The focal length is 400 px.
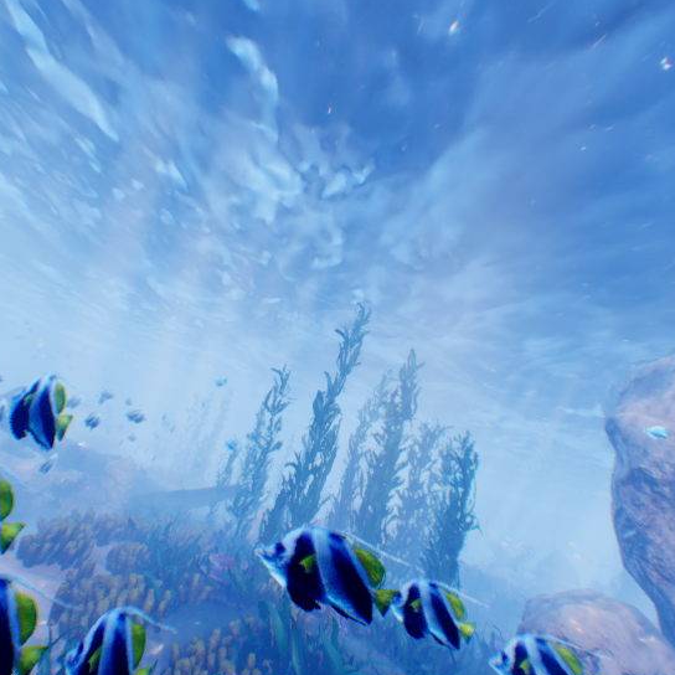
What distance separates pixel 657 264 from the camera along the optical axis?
1236 cm

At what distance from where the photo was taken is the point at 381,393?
15047 mm

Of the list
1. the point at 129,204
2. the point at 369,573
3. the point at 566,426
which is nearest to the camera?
the point at 369,573

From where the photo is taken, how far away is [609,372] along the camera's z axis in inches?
764

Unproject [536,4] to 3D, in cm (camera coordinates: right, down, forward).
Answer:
(371, -624, 742)

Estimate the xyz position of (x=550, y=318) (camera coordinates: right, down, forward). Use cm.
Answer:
(880, -82, 1669)

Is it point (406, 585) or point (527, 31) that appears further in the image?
point (527, 31)

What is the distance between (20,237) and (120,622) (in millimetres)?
33975

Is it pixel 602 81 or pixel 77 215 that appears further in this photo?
pixel 77 215

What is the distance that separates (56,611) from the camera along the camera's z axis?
6.87 meters

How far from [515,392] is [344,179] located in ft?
61.4

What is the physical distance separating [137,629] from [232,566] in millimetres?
7163

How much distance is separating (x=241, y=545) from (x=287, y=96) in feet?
41.8

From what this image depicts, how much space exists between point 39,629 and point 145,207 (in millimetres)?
16618

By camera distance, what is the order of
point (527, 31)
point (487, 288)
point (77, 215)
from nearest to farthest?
1. point (527, 31)
2. point (487, 288)
3. point (77, 215)

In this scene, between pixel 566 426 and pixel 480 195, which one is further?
pixel 566 426

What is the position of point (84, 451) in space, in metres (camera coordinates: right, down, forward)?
(-11.70, 5.23, 18.15)

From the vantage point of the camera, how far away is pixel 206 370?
50777 mm

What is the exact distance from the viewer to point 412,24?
27.2ft

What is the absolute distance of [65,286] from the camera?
115ft

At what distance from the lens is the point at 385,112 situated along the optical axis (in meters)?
10.3

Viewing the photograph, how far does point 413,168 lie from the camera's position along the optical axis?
38.4ft

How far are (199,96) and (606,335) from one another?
57.4 feet
